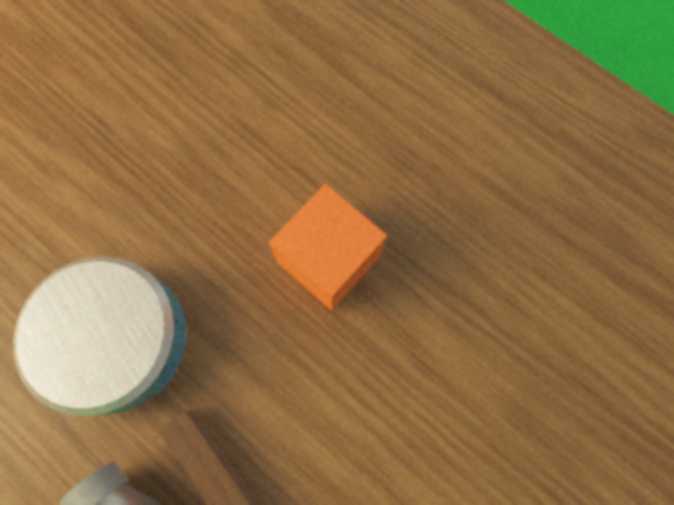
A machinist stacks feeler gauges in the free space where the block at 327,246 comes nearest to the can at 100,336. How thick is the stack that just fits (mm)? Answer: 62 mm
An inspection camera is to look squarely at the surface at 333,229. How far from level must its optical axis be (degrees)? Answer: 90°
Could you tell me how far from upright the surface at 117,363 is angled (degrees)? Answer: 90°
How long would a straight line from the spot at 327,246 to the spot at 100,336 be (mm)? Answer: 128 mm
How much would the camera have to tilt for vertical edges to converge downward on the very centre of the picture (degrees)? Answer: 15°
